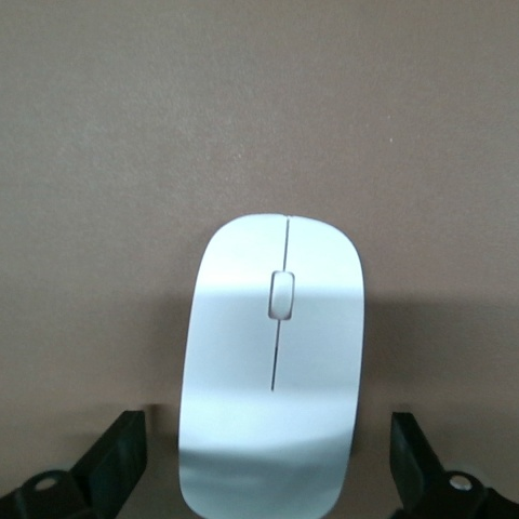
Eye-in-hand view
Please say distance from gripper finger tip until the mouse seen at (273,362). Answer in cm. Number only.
3.8
